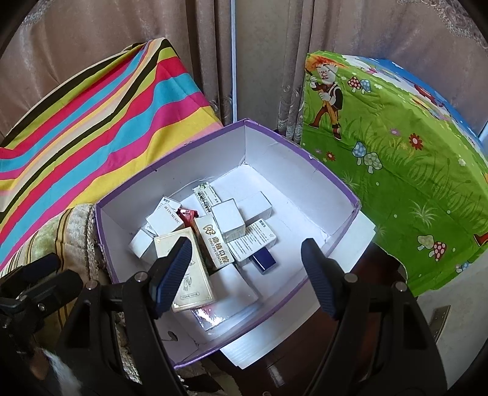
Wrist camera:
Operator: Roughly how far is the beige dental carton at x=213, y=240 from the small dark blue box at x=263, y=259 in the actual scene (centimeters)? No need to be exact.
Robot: Around 7 centimeters
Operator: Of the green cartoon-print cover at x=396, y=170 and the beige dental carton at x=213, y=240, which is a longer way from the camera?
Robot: The green cartoon-print cover
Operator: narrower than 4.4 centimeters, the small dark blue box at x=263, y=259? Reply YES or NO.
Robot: YES
